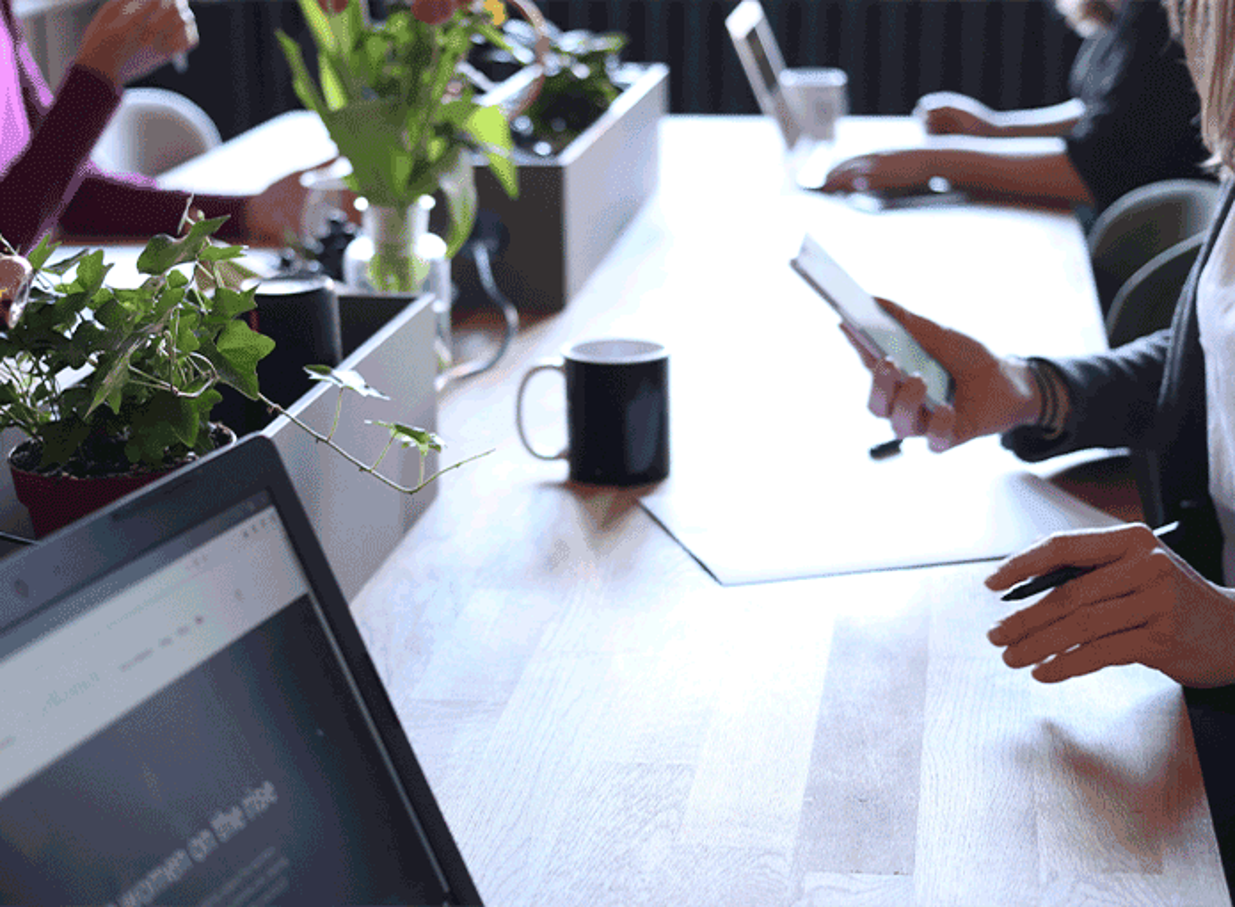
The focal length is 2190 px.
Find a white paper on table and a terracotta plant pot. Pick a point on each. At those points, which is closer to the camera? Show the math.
White paper on table: pixel (866, 511), depth ≈ 146.0 cm
Terracotta plant pot: pixel (79, 491), depth ≈ 116.4 cm
Depths: 116.4 < 146.0
Answer: terracotta plant pot
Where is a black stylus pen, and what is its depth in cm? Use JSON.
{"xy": [1063, 575], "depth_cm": 125.5}
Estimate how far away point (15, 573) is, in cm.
91.4
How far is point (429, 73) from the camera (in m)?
1.608
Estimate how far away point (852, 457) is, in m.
1.554
